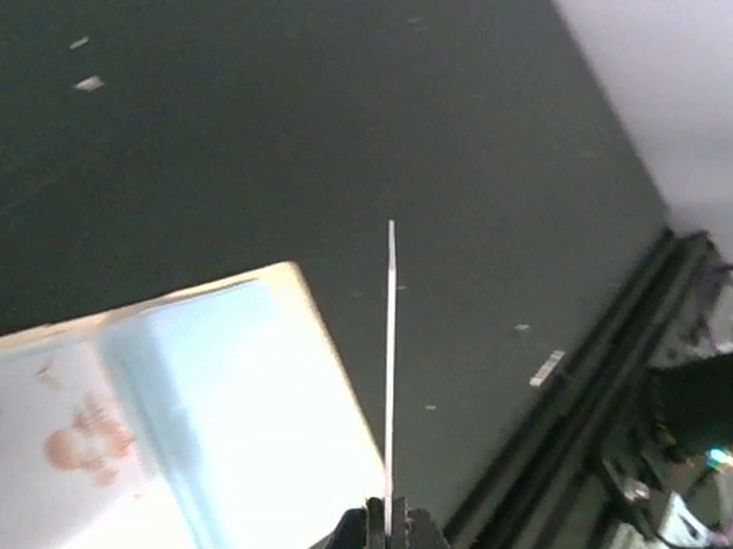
Along the camera's viewing axis, pixel (415, 93) is 39.1 centimeters out.
From the look of it, pixel (483, 423) is 32.1 centimeters from the camera.
Taking depth into account, pixel (483, 423) and the black rail at (595, 413) are 10.6 centimeters apart.
Between pixel (568, 49) and the black rail at (595, 413), the one that comes first in depth is the black rail at (595, 413).
